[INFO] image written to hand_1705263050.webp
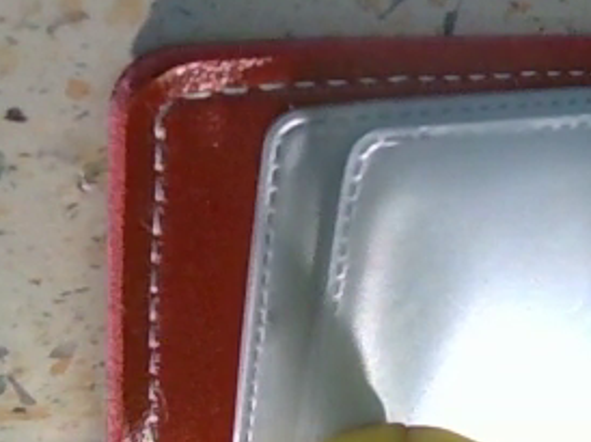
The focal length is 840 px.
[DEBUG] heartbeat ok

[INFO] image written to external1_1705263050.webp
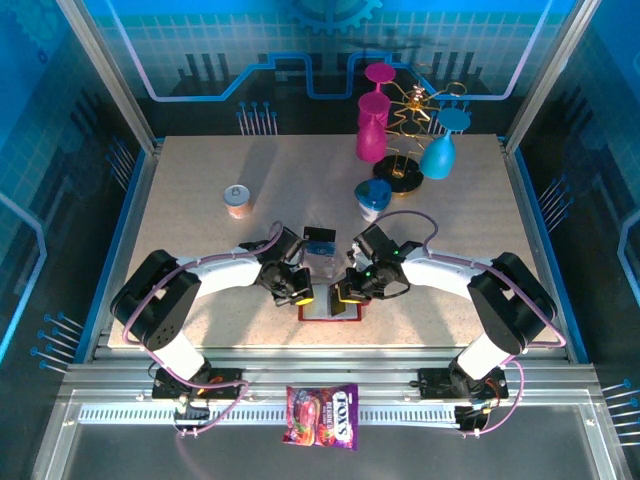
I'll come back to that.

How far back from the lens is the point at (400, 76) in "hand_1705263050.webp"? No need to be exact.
Approx. 73 mm.
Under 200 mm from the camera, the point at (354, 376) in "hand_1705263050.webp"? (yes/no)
Yes.
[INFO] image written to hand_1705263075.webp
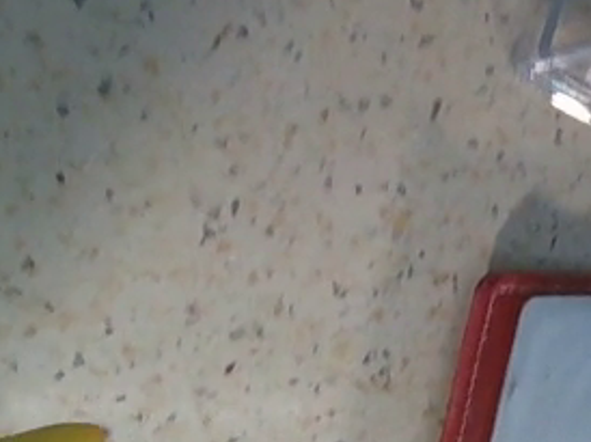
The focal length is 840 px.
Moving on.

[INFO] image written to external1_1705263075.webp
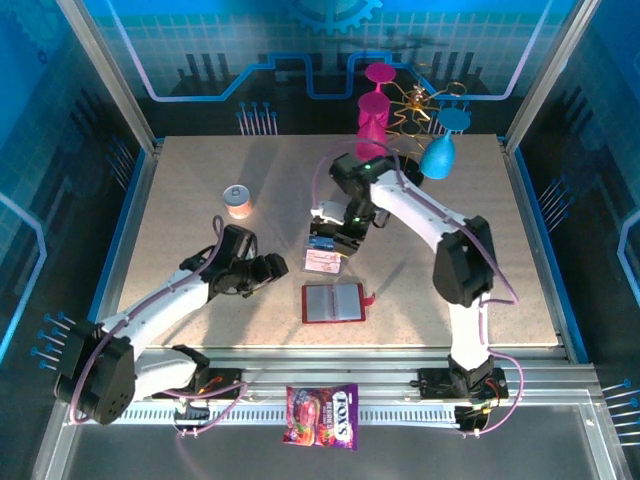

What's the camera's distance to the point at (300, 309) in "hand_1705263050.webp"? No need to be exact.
Approx. 78 mm.
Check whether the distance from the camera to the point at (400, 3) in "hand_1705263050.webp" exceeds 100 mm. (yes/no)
No.
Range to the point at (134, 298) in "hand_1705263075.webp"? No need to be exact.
Approx. 152 mm.
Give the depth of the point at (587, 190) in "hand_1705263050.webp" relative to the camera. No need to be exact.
Approx. 82 mm.
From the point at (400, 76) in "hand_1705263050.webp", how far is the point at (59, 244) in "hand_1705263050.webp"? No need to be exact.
Approx. 32 mm.
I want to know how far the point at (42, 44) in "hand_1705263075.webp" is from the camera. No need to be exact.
Approx. 134 mm.
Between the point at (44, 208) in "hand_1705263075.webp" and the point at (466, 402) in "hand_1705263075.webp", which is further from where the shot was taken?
The point at (466, 402) in "hand_1705263075.webp".
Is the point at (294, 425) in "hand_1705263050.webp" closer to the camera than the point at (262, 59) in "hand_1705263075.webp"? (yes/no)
Yes.
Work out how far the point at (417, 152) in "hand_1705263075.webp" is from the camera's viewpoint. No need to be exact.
Approx. 169 mm.
